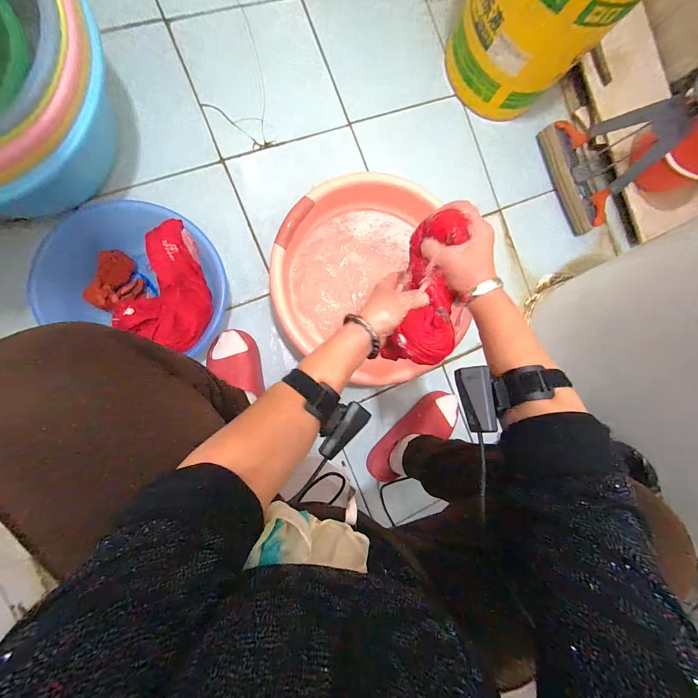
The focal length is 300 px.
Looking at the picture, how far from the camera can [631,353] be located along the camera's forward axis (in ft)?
1.925

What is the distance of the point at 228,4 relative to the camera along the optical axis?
652 millimetres

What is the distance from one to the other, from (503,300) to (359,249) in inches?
14.21

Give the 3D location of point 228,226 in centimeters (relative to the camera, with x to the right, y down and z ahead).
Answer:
(-25.4, -25.8, 64.2)

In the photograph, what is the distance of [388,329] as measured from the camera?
358 mm

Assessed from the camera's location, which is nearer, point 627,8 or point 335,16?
point 627,8

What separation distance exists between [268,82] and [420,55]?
1.199 ft

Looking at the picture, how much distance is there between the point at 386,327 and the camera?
1.170 feet

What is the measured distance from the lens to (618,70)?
789 mm

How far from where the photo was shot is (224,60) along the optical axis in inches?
25.43

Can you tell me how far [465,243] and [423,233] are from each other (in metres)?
0.052

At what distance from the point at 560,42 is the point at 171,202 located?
0.791m

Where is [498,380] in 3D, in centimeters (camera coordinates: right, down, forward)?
(15.6, 3.3, 31.7)

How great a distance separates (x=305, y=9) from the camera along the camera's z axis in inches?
26.38

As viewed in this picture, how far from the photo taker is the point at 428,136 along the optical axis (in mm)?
736

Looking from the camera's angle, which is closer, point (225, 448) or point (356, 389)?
point (225, 448)

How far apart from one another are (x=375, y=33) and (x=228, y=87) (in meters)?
0.362

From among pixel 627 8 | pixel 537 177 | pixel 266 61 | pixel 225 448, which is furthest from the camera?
pixel 537 177

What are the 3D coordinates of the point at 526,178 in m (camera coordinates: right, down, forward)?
(0.478, -0.458, 0.817)

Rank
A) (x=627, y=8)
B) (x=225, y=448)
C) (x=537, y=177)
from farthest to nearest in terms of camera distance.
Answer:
1. (x=537, y=177)
2. (x=627, y=8)
3. (x=225, y=448)

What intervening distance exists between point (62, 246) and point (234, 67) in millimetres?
509

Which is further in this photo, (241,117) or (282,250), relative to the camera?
(241,117)

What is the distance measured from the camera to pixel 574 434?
0.887ft
